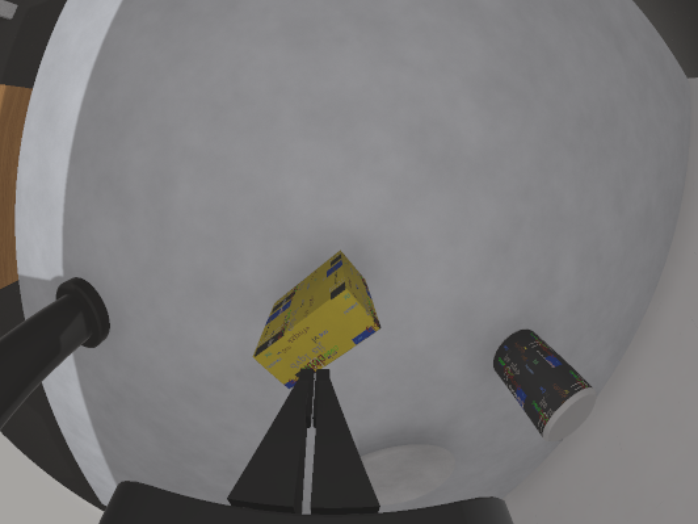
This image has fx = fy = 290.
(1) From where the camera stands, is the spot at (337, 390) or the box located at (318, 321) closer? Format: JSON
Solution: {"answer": "box located at (318, 321)"}
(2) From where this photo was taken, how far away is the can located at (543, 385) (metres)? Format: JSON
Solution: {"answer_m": 0.206}
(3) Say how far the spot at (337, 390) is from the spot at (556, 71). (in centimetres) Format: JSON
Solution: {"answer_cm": 42.8}
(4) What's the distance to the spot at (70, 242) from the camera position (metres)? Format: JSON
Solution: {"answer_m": 0.224}
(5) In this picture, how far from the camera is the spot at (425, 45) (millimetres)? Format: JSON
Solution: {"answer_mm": 200}
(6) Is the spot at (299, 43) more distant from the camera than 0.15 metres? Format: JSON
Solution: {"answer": true}
